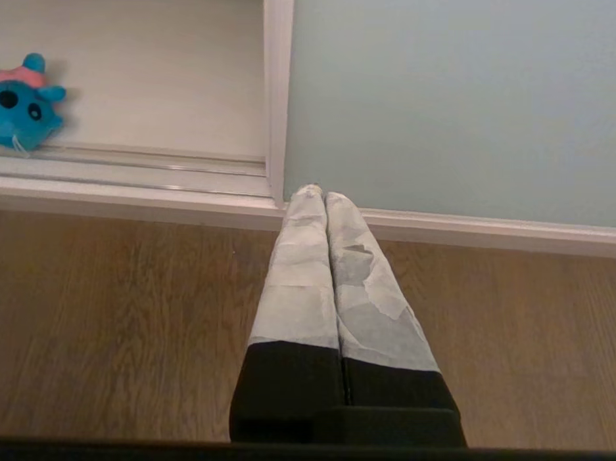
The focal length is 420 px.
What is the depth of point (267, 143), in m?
0.60
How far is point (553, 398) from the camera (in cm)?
73.7
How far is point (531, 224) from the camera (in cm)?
76.8
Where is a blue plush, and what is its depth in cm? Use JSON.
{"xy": [15, 121], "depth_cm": 68.9}
